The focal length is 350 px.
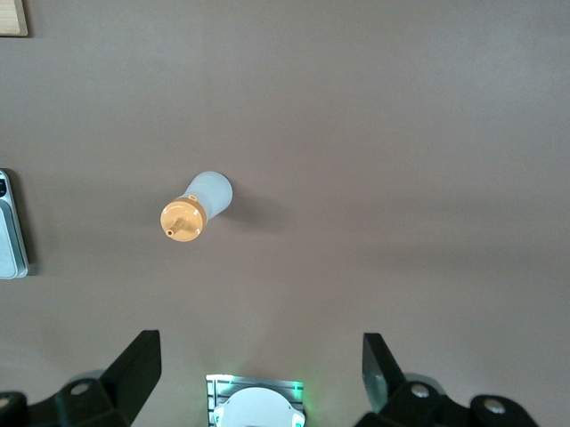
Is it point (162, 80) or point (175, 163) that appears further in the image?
point (175, 163)

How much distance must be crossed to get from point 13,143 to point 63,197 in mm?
116

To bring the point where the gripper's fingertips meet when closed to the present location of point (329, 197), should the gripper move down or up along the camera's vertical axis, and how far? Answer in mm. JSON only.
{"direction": "up", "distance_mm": 88}

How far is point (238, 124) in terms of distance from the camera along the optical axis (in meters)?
0.54

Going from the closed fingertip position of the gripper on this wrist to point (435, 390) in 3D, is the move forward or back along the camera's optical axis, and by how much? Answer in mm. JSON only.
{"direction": "back", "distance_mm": 60}

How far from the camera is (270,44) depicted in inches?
19.75

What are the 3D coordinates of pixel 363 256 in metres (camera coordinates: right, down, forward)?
(0.131, 0.072, 0.592)

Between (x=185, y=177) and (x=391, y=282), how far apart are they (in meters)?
0.40

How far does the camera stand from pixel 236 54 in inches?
20.04

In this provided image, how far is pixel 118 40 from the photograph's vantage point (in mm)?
514

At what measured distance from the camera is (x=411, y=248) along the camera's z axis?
22.88 inches

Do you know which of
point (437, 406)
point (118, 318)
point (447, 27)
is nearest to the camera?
point (437, 406)

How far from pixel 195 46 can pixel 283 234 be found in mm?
322

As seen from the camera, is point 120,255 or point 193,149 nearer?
point 193,149

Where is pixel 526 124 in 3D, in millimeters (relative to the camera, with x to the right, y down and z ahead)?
(358, -136, 510)

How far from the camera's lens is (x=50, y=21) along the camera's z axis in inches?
20.20

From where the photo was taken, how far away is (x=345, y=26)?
0.49 m

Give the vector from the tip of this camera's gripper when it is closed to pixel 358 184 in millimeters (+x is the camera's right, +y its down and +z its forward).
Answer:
(125, -109, 391)

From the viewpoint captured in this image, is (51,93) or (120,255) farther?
(120,255)

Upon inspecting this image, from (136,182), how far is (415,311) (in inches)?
21.15

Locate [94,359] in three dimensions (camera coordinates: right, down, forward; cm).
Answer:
(-39.4, 29.8, 70.0)

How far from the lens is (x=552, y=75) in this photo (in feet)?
1.60

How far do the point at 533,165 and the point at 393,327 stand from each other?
0.35m

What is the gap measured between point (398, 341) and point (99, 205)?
59.2cm

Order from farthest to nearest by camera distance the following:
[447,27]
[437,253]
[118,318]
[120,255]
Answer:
[118,318], [120,255], [437,253], [447,27]

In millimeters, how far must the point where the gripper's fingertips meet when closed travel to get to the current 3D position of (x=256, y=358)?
557

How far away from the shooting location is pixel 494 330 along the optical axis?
0.62m
